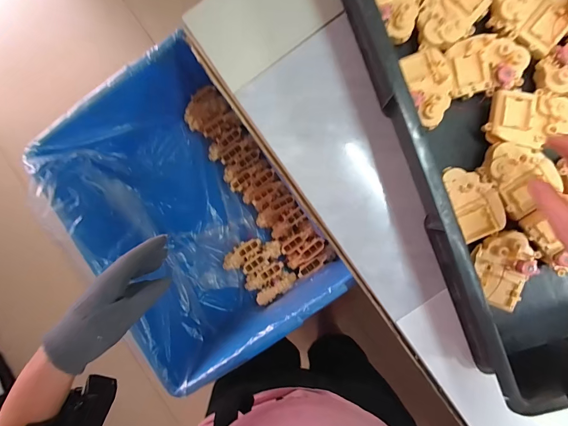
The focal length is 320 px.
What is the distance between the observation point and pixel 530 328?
1.467 feet

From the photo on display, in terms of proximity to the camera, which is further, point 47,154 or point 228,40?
point 47,154

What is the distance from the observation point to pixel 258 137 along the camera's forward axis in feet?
1.582

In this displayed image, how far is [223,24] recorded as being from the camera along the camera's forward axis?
469 mm

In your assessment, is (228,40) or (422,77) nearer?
(422,77)

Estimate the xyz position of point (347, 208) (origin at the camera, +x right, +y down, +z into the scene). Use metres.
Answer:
(0.089, -0.006, 0.468)

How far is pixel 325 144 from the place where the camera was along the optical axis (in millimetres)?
467

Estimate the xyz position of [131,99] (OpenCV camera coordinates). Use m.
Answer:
(-0.297, -0.220, 0.613)

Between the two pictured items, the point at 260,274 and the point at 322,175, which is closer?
the point at 322,175

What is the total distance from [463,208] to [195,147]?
0.574m

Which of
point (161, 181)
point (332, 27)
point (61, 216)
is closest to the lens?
point (332, 27)

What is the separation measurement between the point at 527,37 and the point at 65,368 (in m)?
0.645

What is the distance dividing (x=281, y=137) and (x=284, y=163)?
3.9 cm

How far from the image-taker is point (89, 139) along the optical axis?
0.618m

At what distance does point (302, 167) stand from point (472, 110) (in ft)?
0.781

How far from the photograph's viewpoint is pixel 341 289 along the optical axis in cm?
53.3

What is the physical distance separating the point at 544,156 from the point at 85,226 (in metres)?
0.693

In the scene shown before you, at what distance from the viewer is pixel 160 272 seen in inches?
23.72

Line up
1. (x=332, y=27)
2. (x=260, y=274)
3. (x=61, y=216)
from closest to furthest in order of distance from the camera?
1. (x=332, y=27)
2. (x=61, y=216)
3. (x=260, y=274)

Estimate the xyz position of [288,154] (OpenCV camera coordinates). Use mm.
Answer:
(5, -84, 469)

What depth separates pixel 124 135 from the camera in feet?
2.210

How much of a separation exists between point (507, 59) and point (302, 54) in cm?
26.0

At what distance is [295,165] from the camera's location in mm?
469
